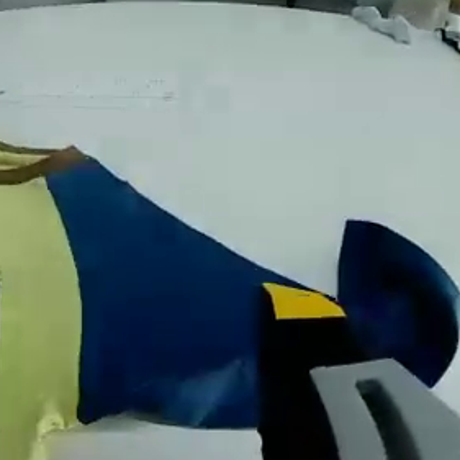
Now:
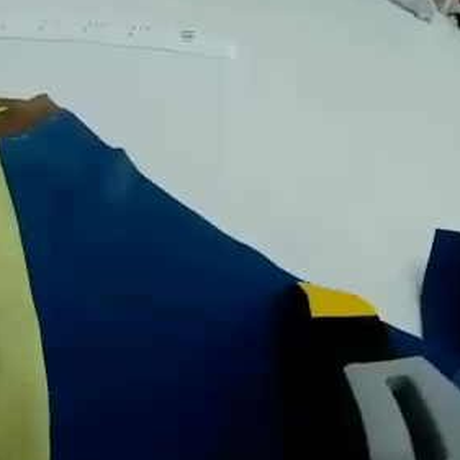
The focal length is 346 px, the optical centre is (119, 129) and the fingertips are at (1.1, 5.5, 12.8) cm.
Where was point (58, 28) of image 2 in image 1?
[83, 89]
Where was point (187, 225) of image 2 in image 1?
[182, 236]
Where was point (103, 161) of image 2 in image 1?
[119, 187]
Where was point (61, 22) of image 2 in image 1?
[85, 83]
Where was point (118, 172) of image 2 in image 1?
[129, 193]
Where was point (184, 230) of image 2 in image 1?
[181, 239]
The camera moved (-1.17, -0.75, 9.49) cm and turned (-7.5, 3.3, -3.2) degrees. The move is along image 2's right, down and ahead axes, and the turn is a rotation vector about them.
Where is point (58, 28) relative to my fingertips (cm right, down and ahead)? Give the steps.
Same point in image 1: (83, 89)
Lens distortion: too large to triangulate
Depth by eye ~ 30.6 cm
Right of the camera ~ -5.7 cm
Down from the camera ~ -9.3 cm
From the fingertips = (right, down, depth) - fingertips = (-5.7, -9.3, 30.6) - (1.1, 5.5, 12.8) = (-6.8, -14.8, 17.8) cm
Between the fingers? no
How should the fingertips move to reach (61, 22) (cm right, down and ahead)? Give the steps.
Same point in image 1: (85, 83)
Lens distortion: too large to triangulate
Depth by eye ~ 32.0 cm
Right of the camera ~ -5.7 cm
Down from the camera ~ -10.4 cm
From the fingertips = (right, down, depth) - fingertips = (-5.7, -10.4, 32.0) - (1.1, 5.5, 12.8) = (-6.8, -15.9, 19.2) cm
Between the fingers? no
